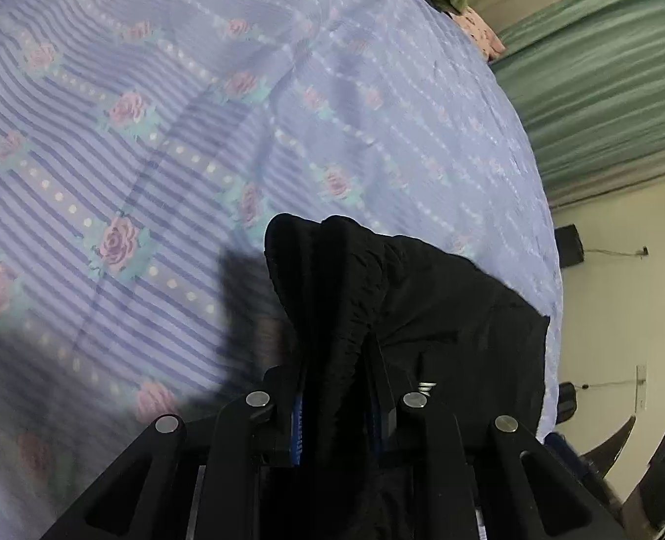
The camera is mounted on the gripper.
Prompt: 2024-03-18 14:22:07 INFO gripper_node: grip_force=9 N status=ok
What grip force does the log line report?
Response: 9 N

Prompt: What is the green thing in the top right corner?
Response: A curtain

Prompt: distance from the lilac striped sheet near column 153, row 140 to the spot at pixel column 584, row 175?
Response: 101.9 inches

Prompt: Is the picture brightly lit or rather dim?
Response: Rather dim

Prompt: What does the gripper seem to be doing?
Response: Handling or folding black fabric

